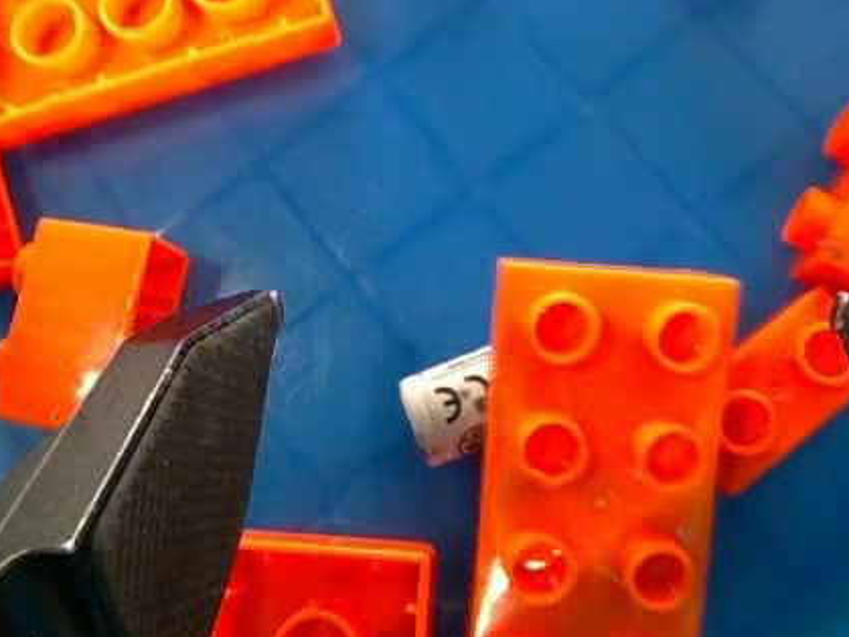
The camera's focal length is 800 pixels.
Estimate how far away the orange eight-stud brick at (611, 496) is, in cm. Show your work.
Physical span ≈ 2.9 cm
Edge pixels: (480, 486), (714, 504)
Apparent span = √((714 - 480)² + (504 - 486)²) = 235 px
Distance from the camera = focal length × physical span / apparent span = 800 × 2.9 / 235 = 9.9 cm
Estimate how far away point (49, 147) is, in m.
0.138
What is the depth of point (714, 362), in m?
0.101
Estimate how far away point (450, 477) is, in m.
0.125
